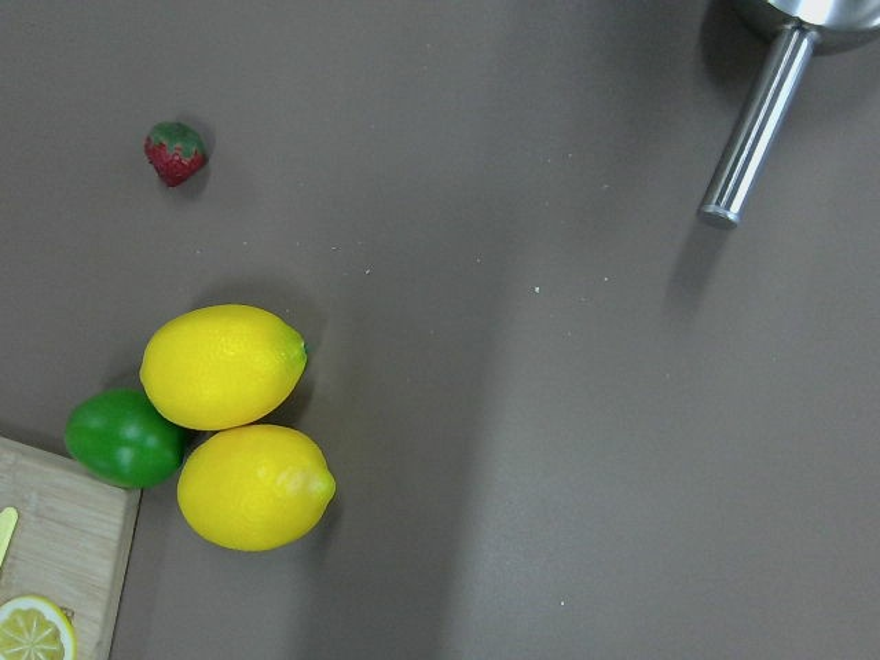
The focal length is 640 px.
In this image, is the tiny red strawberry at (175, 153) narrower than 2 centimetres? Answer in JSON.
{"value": false}

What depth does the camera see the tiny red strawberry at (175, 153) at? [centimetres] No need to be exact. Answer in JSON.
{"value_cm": 36}

